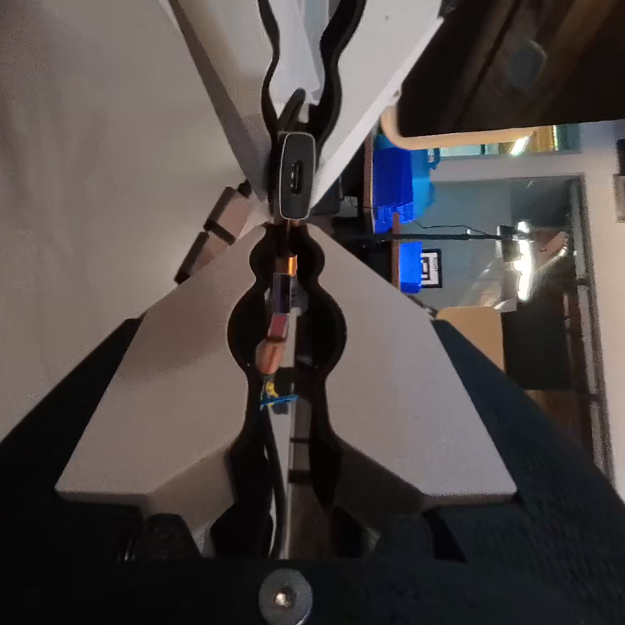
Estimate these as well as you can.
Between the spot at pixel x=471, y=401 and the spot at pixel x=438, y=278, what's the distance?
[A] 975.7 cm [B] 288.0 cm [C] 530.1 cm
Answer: B
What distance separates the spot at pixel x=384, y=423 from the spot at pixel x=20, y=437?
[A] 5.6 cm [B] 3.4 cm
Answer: A
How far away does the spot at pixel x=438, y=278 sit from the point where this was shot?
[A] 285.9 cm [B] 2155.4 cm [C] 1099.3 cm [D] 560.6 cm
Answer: A
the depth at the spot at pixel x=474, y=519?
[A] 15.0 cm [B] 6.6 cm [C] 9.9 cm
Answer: B
